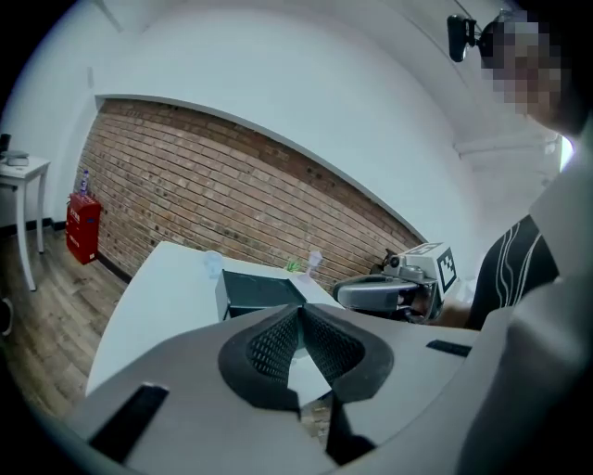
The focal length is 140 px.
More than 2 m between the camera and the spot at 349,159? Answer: no
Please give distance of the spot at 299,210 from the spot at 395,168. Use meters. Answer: 0.758 m
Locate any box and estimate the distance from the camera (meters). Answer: 256,292, 0.339 m
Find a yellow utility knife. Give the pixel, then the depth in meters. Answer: I don't see a yellow utility knife.
